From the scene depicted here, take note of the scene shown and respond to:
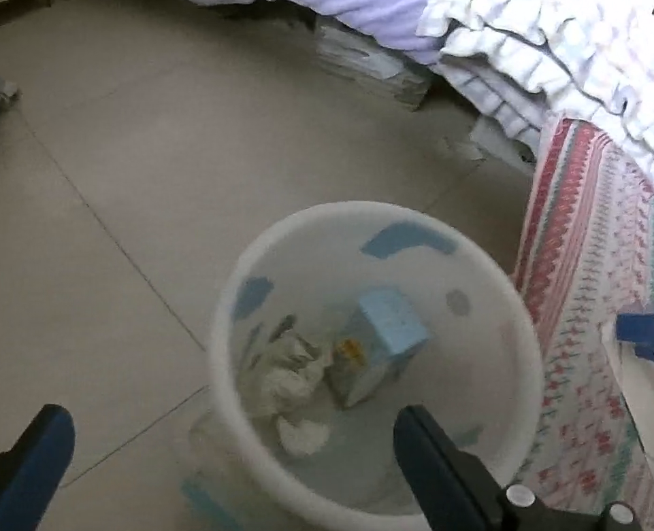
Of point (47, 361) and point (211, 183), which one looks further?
point (211, 183)

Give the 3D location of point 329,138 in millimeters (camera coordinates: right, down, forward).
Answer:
(10, -238, 765)

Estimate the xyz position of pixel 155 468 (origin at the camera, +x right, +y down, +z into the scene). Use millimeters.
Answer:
(-180, 222, 391)

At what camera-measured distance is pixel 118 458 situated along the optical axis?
0.384 m

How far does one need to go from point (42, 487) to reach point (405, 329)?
0.239m

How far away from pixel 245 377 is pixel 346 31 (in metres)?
0.767

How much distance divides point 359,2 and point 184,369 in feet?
1.961

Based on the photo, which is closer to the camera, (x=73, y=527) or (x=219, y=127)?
(x=73, y=527)

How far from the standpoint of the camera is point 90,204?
561mm

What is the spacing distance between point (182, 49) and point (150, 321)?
27.64 inches

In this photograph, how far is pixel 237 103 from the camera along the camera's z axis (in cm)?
76.8

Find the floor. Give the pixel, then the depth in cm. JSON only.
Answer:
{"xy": [87, 156], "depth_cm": 61.4}

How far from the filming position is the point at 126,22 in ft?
3.006

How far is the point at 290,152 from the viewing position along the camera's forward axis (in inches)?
28.29

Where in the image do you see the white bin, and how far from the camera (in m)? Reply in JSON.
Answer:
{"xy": [376, 366], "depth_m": 0.286}

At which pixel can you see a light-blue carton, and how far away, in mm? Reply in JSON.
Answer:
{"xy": [390, 322], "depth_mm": 279}

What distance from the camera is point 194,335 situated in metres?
0.492

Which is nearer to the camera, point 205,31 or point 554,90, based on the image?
point 554,90

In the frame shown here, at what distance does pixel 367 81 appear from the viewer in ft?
2.860

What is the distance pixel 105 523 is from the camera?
1.109 feet
